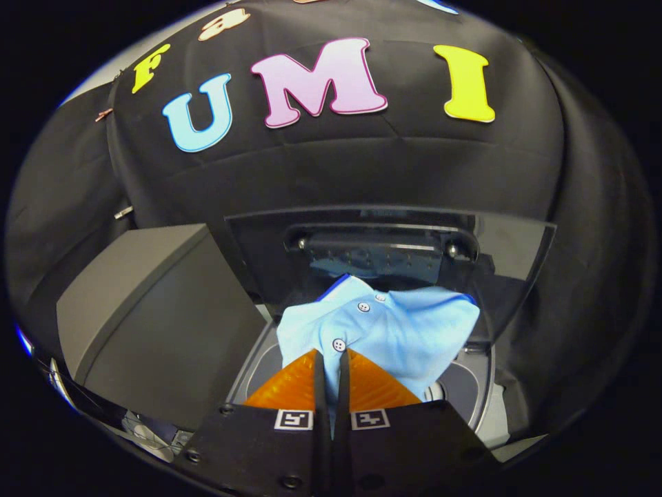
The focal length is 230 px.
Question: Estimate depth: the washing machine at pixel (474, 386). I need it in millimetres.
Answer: 202

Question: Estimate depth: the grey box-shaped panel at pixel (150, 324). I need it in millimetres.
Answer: 186

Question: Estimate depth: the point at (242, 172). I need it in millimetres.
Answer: 692

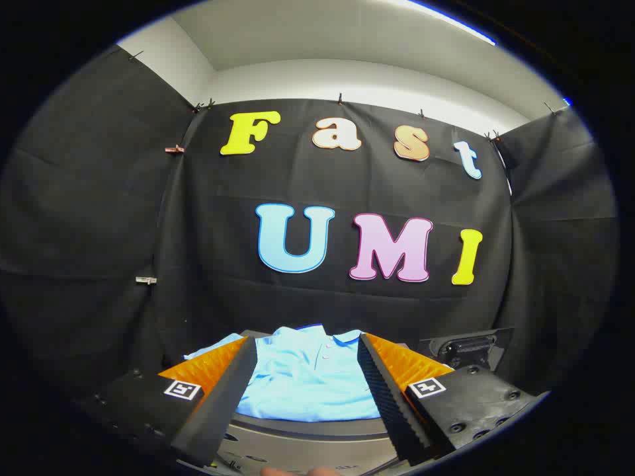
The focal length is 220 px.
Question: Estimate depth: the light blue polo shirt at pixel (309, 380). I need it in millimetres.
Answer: 220

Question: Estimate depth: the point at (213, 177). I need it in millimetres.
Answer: 892

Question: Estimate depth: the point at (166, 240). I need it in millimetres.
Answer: 813

